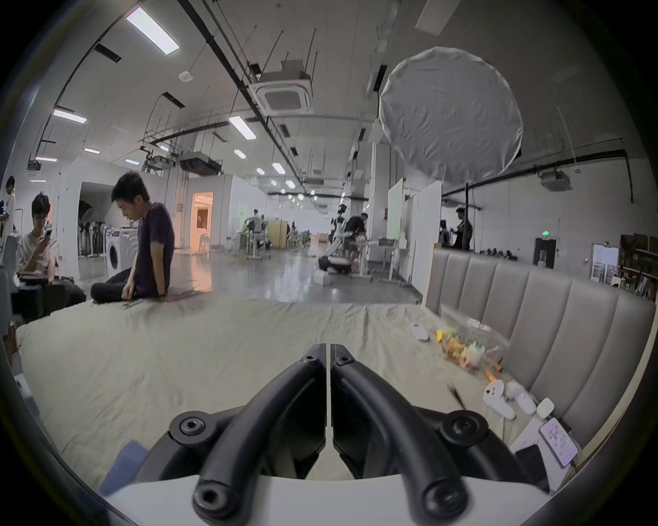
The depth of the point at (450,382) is 0.41 m.
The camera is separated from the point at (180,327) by 0.58 m.
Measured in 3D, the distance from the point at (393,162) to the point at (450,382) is 6.38 m.
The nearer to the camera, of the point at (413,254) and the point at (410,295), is the point at (410,295).
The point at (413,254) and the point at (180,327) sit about 3.53 m from each other.
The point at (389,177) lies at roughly 5.52 m from the camera.
